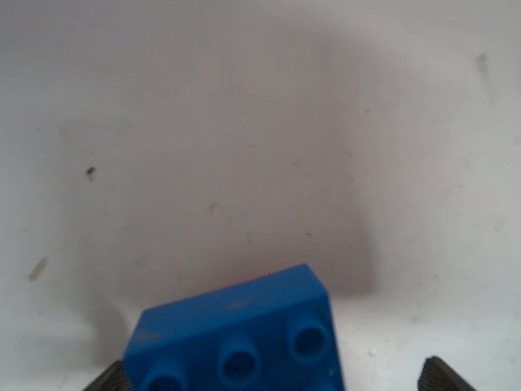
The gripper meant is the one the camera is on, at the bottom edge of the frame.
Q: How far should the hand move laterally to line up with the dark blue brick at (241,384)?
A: Left by 8 mm
